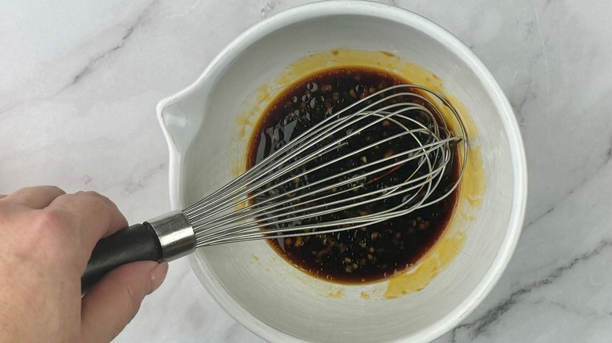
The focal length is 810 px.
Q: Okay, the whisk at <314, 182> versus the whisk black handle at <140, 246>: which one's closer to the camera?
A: The whisk black handle is nearer.
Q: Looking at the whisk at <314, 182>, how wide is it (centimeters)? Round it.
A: Roughly 6 centimeters.
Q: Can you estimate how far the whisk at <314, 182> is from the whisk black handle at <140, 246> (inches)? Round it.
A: Estimated: 5 inches.
